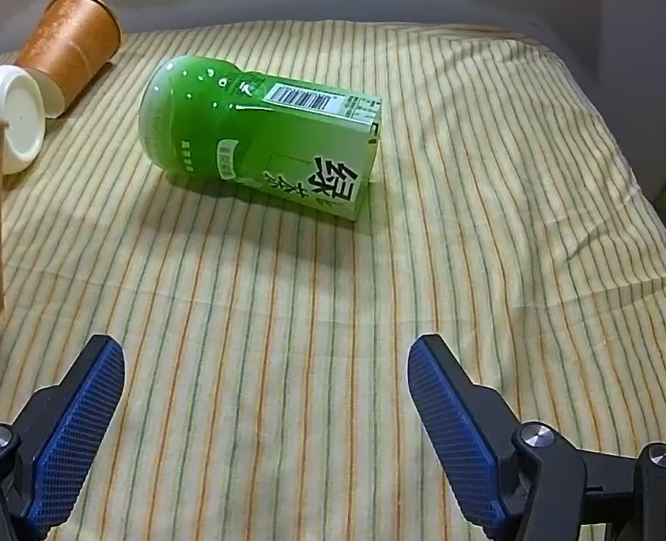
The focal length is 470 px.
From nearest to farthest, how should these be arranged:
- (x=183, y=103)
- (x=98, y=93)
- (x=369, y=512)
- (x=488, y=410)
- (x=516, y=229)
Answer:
(x=488, y=410), (x=369, y=512), (x=183, y=103), (x=516, y=229), (x=98, y=93)

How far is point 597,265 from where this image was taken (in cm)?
22.7

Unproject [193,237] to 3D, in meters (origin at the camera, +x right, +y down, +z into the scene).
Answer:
(-0.069, -0.016, 0.228)

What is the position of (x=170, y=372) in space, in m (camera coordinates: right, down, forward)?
(-0.066, 0.044, 0.187)

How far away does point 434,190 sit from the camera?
9.96 inches

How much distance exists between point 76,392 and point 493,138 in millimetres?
273

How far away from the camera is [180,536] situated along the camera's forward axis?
0.147 m

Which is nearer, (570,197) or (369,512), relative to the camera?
(369,512)

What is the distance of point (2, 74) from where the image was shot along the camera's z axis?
0.689ft

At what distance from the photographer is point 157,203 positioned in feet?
0.792

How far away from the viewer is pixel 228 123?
0.678ft

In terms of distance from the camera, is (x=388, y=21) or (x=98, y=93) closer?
(x=98, y=93)

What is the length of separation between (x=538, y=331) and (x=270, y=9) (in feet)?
1.154

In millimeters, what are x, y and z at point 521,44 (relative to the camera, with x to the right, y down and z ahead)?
(173, -191, 359)

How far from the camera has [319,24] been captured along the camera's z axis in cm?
36.2

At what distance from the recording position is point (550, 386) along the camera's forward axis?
0.617 ft

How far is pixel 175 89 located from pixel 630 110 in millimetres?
557

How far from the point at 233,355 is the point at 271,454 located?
46mm

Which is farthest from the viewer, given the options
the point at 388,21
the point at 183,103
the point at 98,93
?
the point at 388,21

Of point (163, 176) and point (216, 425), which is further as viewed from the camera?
point (163, 176)

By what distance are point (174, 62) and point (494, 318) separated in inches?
7.85

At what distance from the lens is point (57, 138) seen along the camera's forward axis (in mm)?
272

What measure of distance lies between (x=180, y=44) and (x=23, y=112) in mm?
164
